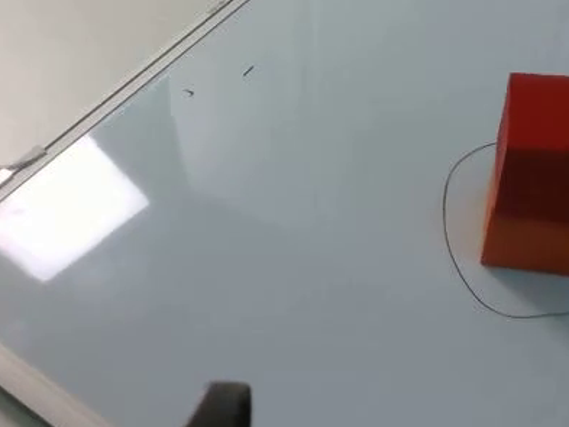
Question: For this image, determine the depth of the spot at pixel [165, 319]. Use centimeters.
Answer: approximately 46.6 cm

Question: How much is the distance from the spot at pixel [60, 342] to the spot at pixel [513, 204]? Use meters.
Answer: approximately 0.241 m

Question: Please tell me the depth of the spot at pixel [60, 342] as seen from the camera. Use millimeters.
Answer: approximately 462 mm

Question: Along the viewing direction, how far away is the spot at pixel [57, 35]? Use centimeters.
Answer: approximately 64.5 cm

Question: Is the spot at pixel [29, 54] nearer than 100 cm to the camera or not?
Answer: yes

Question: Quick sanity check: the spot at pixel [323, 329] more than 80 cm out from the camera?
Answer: no

